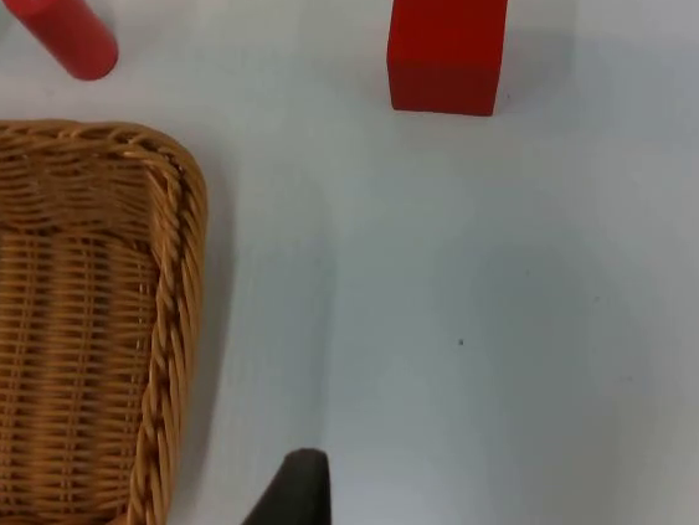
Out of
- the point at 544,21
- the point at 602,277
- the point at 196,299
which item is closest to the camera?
the point at 196,299

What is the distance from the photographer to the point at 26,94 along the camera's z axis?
1.290ft

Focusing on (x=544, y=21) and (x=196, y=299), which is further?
(x=544, y=21)

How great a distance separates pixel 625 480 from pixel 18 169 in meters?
0.287

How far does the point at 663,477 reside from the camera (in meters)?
0.314

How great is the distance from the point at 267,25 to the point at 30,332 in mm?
188

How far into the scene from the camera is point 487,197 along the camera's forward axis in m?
0.354

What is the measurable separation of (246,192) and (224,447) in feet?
0.395

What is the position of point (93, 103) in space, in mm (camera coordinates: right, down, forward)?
(-128, -79, 388)

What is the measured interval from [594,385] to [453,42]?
15.8 centimetres

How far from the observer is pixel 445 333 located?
34.0cm

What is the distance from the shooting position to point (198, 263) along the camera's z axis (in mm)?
305

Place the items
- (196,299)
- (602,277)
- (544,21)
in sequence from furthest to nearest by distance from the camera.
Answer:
(544,21)
(602,277)
(196,299)

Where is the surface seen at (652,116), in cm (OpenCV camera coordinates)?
(14.0, -6.8, 35.5)

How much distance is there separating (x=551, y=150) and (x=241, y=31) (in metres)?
0.165

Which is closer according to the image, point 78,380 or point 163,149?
point 163,149

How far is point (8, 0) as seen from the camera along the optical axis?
33.5cm

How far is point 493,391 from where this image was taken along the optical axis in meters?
0.331

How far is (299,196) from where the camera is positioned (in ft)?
1.194

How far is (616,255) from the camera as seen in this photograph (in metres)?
0.340

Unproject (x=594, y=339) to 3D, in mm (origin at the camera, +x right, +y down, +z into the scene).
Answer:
(108, 34, 332)

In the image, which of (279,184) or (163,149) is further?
(279,184)

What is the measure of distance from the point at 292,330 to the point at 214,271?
0.048 m
